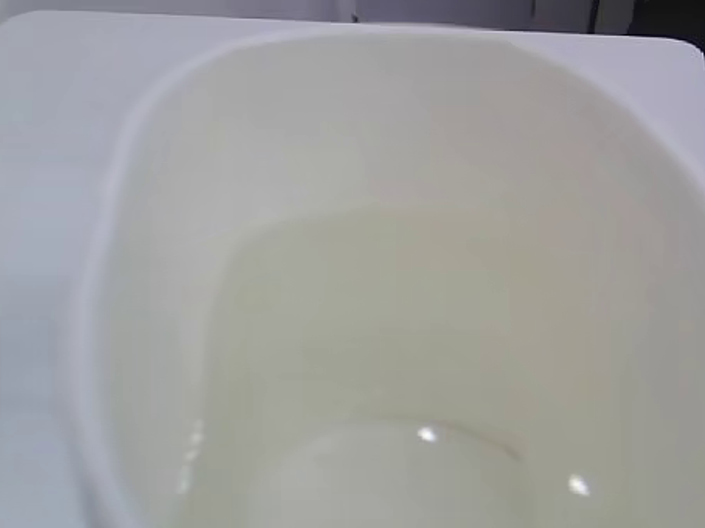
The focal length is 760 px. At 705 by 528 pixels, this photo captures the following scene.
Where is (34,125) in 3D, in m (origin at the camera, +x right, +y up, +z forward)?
(-0.226, 0.099, 0.558)

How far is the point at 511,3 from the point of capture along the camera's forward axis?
1.86 m

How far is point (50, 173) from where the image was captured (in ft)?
1.66

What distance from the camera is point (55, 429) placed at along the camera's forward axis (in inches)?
13.35

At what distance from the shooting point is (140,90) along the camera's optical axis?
589 mm

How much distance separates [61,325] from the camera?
0.39m

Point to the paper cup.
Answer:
(427, 309)

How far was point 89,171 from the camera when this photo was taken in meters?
0.50

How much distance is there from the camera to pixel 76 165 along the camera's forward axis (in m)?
0.51

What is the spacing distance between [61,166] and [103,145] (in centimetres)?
3.2

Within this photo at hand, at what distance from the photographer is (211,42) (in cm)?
65.2

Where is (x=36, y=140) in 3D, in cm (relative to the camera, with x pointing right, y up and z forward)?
(-21.9, 8.5, 54.2)
